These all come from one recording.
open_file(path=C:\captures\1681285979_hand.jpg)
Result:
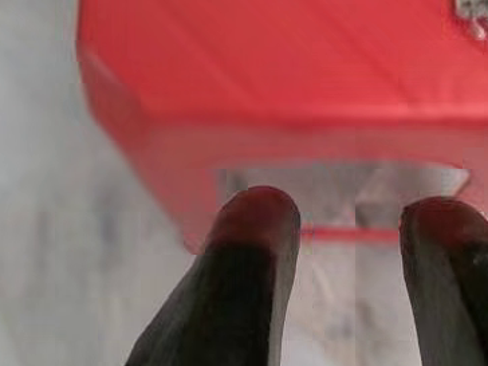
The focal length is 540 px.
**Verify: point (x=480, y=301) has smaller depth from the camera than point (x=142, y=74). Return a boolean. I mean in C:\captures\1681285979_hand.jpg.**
True

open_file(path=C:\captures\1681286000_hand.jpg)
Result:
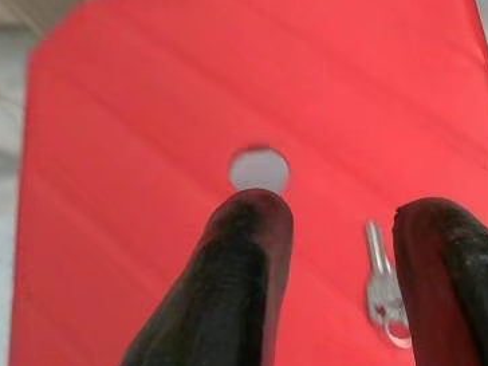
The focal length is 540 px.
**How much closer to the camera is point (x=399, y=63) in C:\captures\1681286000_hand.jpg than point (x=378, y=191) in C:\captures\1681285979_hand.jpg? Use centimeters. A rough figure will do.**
38

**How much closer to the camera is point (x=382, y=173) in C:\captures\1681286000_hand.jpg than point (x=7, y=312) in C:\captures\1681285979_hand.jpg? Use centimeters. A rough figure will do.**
42

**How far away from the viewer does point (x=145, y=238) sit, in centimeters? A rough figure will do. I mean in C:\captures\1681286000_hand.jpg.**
28

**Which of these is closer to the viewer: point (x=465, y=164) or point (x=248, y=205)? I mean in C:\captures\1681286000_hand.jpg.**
point (x=248, y=205)

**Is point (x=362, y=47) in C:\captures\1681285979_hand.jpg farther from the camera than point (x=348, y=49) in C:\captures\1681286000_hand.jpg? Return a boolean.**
False

